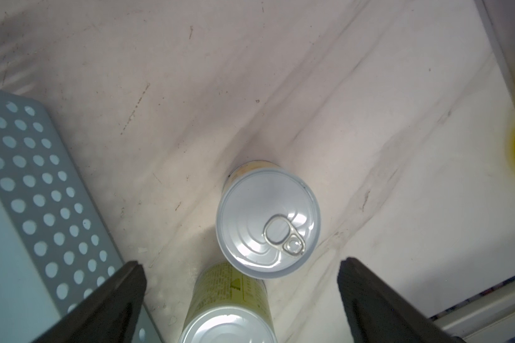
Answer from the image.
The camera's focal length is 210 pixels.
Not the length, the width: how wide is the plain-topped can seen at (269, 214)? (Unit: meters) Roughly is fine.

0.07 metres

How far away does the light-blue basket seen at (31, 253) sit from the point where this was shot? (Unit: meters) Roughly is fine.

0.13 metres

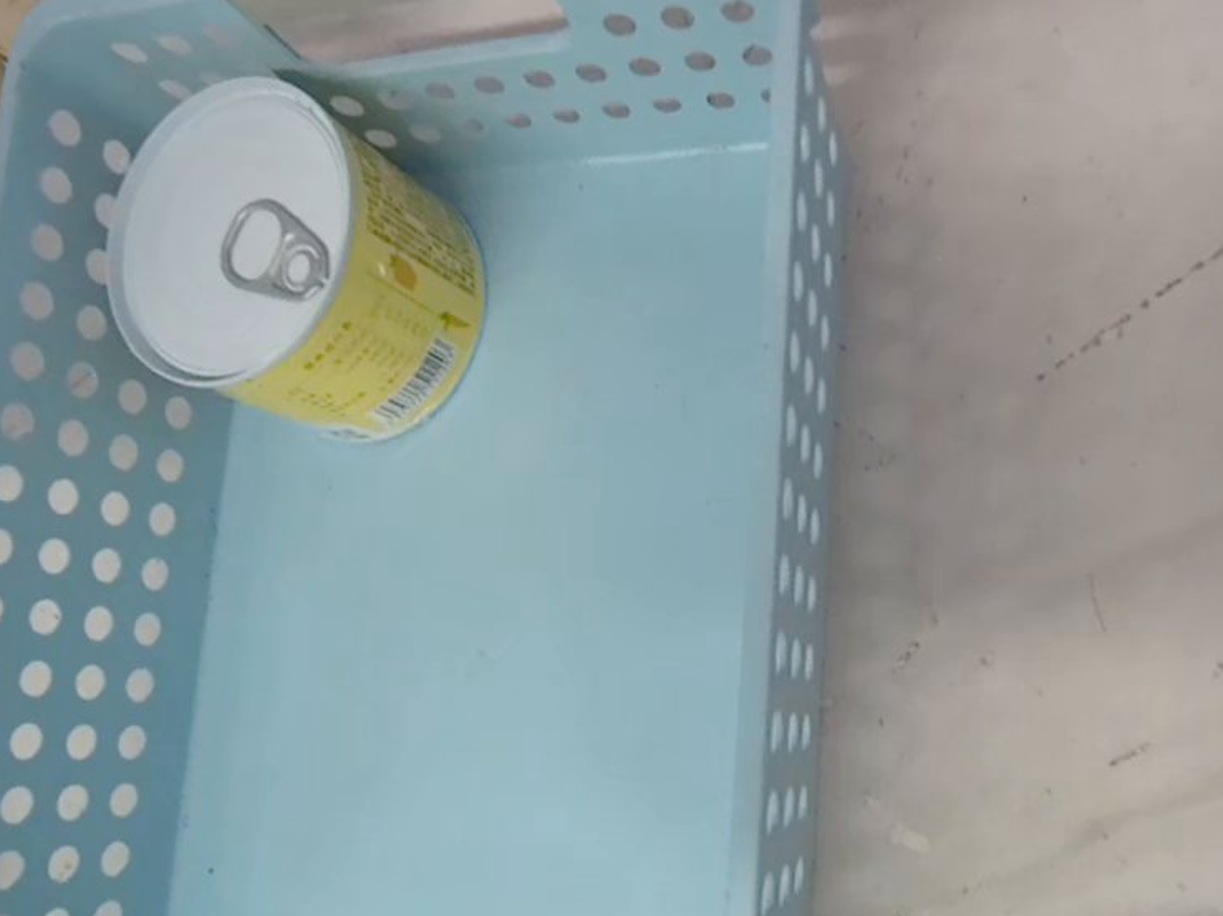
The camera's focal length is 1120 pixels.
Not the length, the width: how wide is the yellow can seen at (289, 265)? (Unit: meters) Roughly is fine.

0.07 metres

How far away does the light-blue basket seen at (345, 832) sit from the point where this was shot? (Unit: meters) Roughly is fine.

0.31 metres

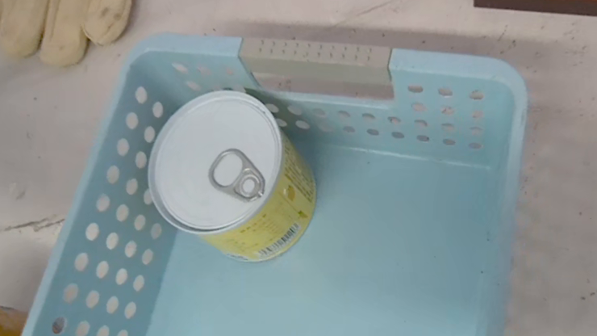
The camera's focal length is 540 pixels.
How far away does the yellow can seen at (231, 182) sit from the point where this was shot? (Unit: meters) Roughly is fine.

0.28 metres

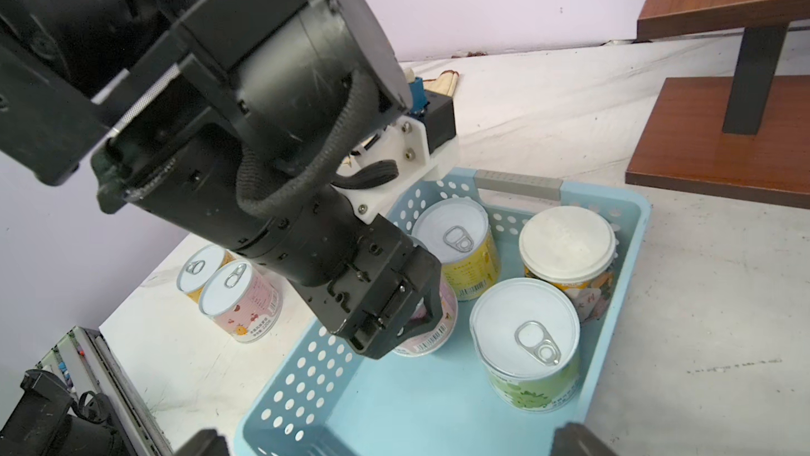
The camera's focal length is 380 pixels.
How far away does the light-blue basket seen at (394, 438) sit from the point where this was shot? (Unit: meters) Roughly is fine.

0.32 metres

